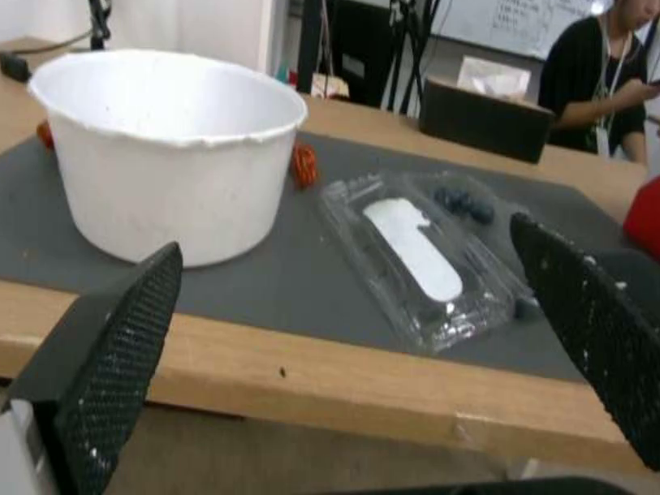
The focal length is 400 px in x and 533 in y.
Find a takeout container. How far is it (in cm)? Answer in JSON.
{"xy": [174, 143], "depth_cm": 25.6}
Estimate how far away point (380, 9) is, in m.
2.505
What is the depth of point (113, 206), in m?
0.289
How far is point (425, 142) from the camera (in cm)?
72.3
